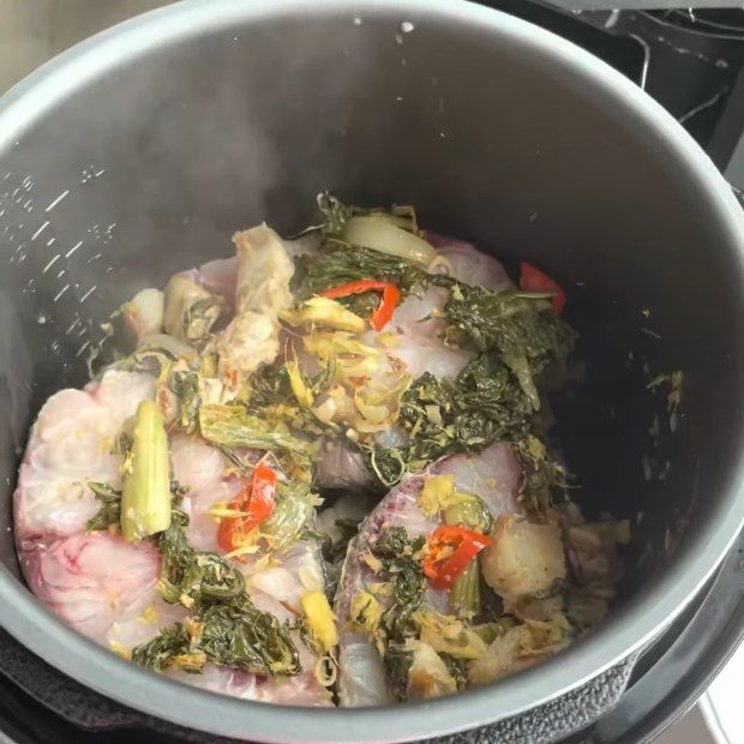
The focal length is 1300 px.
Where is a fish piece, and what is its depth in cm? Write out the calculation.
Location: (132, 570)
Opposite edges: (31, 436), (329, 705)
Apparent span = sqrt((329 - 31)^2 + (705 - 436)^2) = 401 px
True span ≈ 11.4 cm
Distance from the camera = focal length * true span / apparent span = 1300 * 11.4 / 401 = 37.0 cm
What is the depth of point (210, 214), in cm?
42.5
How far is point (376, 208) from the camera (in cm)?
43.9
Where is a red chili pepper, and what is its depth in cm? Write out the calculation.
Location: (251, 508)
Opposite edges: (223, 550), (274, 471)
Apparent span = sqrt((274 - 223)^2 + (550 - 471)^2) = 94 px
True span ≈ 2.7 cm
Distance from the camera = focal length * true span / apparent span = 1300 * 2.7 / 94 = 37.3 cm
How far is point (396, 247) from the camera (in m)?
0.426
